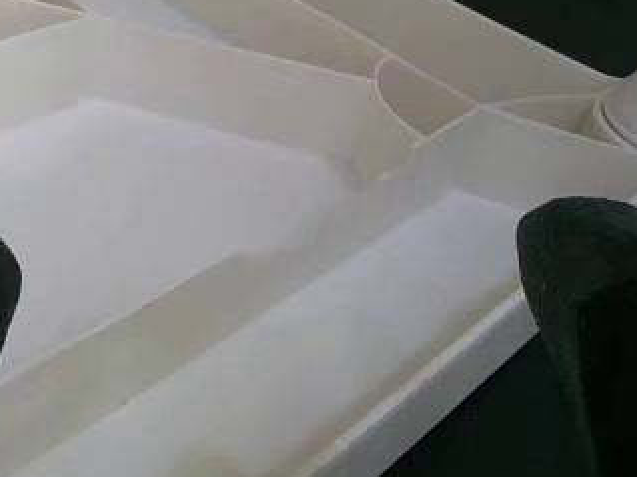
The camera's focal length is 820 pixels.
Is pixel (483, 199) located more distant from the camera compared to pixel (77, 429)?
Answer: yes
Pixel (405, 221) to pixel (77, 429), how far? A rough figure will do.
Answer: 99mm
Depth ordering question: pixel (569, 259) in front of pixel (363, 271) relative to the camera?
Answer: yes
